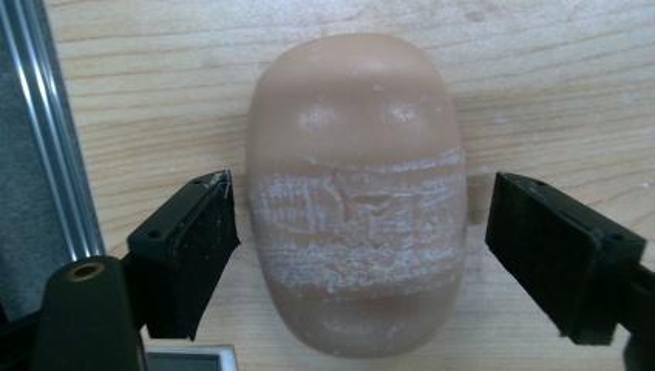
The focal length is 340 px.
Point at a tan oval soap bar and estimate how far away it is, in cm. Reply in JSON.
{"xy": [357, 181], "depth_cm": 7.7}
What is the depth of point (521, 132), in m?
0.097
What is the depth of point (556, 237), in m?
0.068
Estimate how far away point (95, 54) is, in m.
0.102
